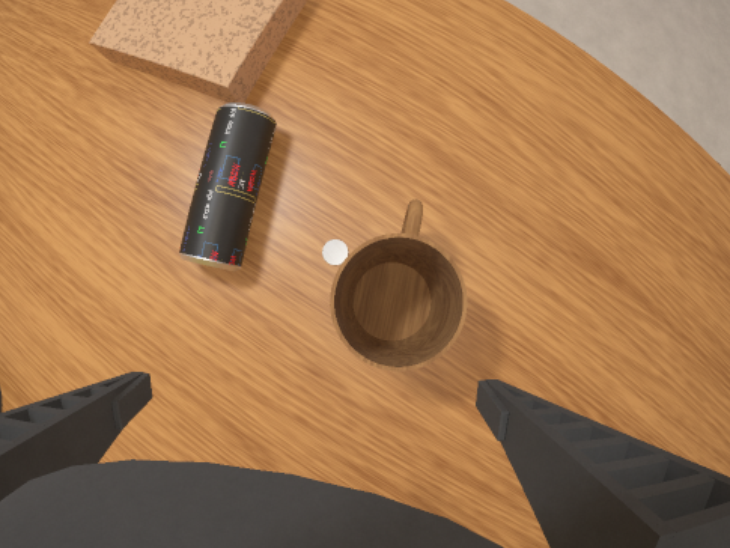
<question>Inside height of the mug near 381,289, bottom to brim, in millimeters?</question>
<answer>100</answer>
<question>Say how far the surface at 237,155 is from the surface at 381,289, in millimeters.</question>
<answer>159</answer>
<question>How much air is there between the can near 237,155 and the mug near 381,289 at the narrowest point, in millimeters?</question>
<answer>86</answer>
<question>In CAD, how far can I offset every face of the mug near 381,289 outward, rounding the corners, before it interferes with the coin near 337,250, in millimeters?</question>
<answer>17</answer>
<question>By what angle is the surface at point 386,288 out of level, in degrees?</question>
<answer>0</answer>
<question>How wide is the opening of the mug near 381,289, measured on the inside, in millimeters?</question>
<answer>80</answer>
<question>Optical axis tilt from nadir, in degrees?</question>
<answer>3</answer>
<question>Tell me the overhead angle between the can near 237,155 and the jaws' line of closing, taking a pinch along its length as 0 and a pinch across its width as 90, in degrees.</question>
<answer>78</answer>
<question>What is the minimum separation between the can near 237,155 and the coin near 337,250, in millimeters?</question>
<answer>63</answer>
